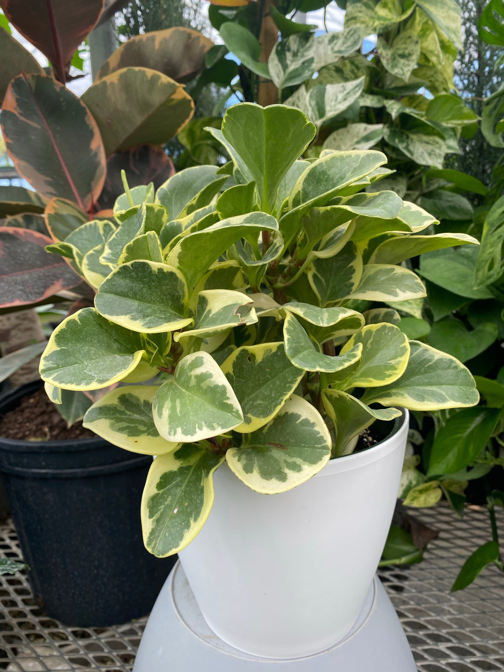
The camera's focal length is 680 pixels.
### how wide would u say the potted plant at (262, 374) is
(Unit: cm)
26.3 centimeters

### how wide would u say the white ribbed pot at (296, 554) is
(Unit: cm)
17.9 centimeters

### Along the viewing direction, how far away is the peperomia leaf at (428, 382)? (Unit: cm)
44.9 centimeters

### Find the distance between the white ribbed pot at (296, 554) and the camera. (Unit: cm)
43.0 centimeters

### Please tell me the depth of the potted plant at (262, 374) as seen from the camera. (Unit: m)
0.417 meters

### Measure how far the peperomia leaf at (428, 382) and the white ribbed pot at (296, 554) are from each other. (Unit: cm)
14.1 centimeters

